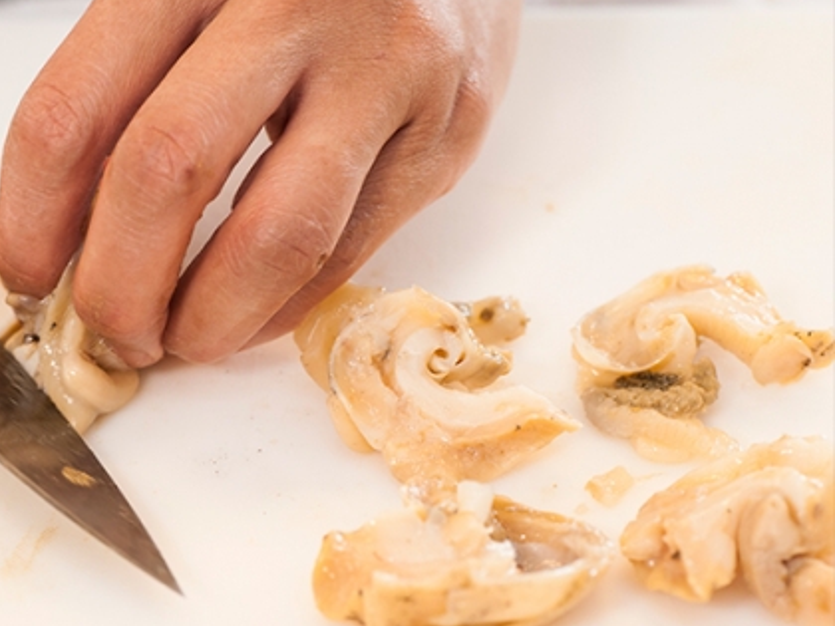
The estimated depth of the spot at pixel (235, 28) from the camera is 41.0 centimeters.
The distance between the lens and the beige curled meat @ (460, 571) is 35.8 centimeters.
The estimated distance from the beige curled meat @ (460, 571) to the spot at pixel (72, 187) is 12.6 centimeters.
